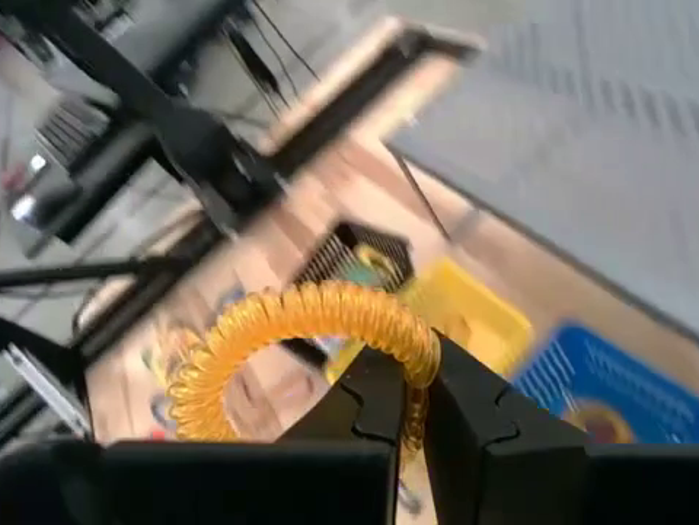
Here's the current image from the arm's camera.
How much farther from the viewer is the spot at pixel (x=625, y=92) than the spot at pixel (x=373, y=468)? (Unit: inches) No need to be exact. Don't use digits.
Eleven inches

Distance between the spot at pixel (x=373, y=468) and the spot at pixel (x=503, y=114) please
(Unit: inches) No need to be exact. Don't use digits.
Fourteen inches

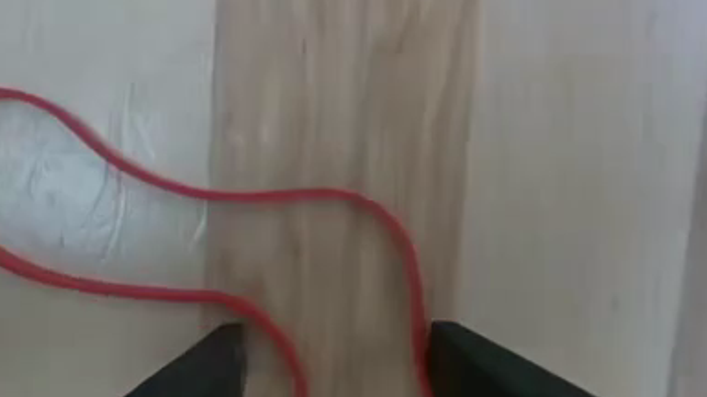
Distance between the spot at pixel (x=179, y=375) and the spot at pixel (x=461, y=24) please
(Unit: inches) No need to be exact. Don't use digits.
Three inches

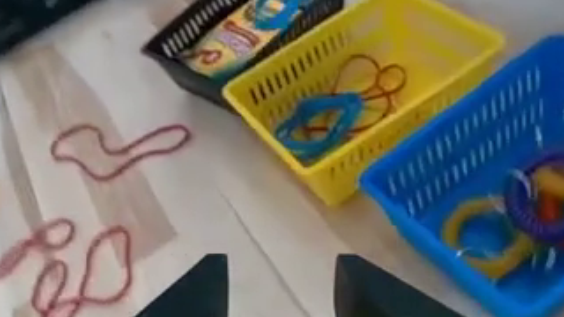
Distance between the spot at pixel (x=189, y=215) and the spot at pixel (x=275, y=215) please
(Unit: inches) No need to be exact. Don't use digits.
Three inches

